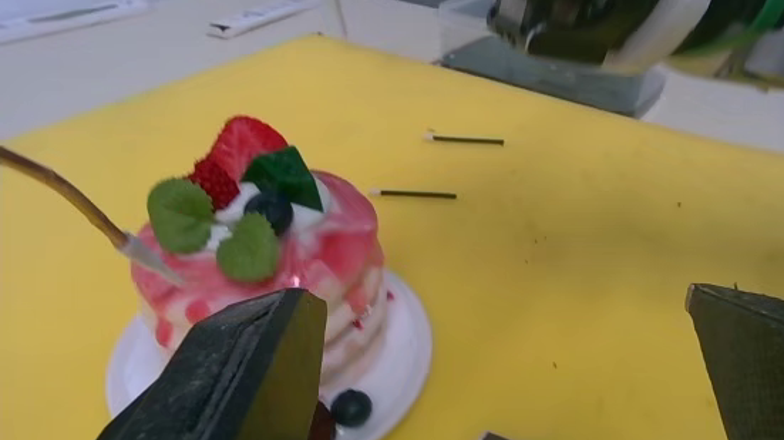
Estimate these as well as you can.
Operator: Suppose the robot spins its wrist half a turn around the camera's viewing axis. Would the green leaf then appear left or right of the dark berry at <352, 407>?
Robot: right
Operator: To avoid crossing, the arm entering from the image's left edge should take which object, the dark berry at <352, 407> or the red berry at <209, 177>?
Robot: the red berry
